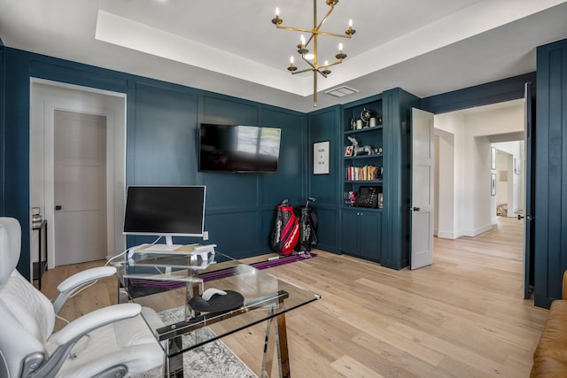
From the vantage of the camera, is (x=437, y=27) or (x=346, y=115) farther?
(x=346, y=115)

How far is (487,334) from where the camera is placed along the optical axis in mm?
2273

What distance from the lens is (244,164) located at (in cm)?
420

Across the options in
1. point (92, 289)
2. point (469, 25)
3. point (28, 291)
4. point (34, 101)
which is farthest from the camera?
point (34, 101)

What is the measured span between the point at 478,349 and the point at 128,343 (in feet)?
7.63

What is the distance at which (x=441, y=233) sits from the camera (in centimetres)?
628

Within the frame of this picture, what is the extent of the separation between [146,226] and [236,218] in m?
1.67

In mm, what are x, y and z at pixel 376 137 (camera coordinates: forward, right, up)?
(4512, 1495, 822)

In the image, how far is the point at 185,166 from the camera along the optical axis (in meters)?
3.91

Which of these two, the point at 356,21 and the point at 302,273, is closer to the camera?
the point at 356,21

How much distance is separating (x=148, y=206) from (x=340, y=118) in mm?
3274

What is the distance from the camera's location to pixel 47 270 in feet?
12.4

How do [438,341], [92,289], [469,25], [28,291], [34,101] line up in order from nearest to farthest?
[28,291]
[438,341]
[469,25]
[92,289]
[34,101]

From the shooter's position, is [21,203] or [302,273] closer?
[21,203]

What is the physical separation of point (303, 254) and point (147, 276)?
2.91 metres

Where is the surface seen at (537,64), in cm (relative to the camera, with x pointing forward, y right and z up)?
(275, 248, 122)

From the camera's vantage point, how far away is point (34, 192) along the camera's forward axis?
3.70 meters

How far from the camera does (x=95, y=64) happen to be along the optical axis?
3.19 m

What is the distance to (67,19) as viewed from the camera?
7.72 feet

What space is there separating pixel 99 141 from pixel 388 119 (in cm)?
430

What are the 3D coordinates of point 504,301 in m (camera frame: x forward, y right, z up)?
(2.90, 2.27, -1.16)

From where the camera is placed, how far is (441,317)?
2.56 metres

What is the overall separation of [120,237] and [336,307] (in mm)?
3245
